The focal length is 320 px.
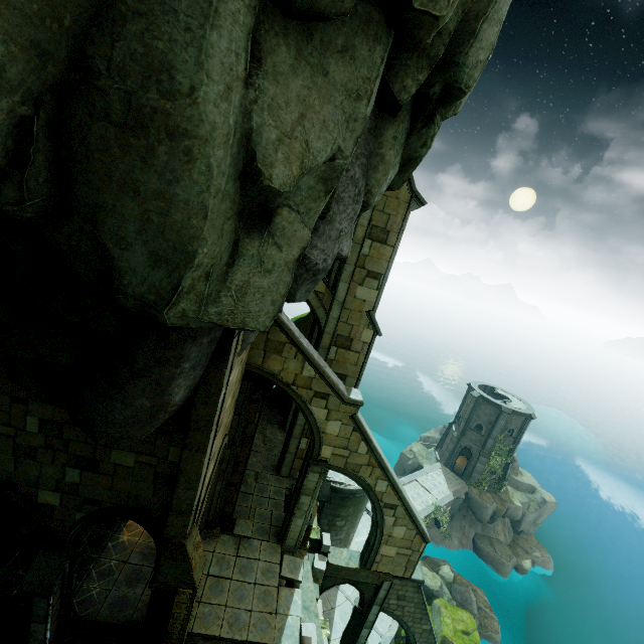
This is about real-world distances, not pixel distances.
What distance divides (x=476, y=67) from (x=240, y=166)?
589cm

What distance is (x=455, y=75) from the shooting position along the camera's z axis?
6719mm

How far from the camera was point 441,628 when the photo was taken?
22625 millimetres

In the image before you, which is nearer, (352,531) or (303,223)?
(303,223)

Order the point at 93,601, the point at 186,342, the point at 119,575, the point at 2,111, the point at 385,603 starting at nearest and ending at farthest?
1. the point at 2,111
2. the point at 186,342
3. the point at 93,601
4. the point at 119,575
5. the point at 385,603

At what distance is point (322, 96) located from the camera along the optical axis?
4.71 meters

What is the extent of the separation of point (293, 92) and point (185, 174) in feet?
6.27

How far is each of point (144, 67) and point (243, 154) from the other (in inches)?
52.0

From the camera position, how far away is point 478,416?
36.0 m

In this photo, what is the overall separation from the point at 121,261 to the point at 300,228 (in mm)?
2726

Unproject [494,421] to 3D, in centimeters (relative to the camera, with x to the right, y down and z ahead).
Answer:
(1866, 1072, 3481)

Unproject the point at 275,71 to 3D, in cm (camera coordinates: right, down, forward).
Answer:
(-61, -324, 417)

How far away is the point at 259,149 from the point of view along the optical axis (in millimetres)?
4363

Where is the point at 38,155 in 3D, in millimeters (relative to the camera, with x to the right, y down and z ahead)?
(-3153, -1854, 3584)

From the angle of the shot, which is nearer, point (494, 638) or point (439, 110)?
point (439, 110)

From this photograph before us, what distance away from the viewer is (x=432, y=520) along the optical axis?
34688 mm

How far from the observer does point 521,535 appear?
120 ft

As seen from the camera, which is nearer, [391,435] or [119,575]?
[119,575]

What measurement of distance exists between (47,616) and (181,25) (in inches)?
521

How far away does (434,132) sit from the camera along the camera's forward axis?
310 inches

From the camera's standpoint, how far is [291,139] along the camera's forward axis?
4574 millimetres

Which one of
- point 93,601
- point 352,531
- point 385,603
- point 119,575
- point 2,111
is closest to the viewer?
point 2,111

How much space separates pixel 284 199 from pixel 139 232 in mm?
2111
